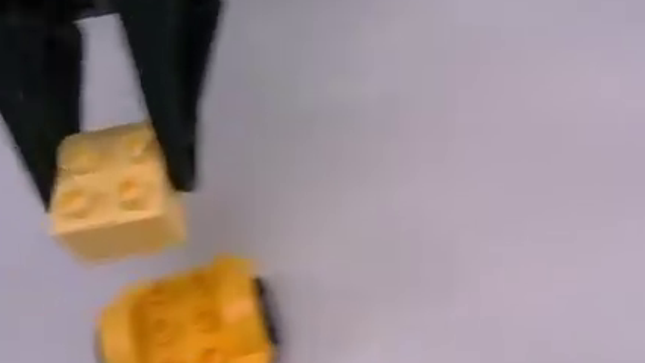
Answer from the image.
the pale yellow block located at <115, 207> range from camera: 0.168 metres
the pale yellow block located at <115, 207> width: 0.033 metres
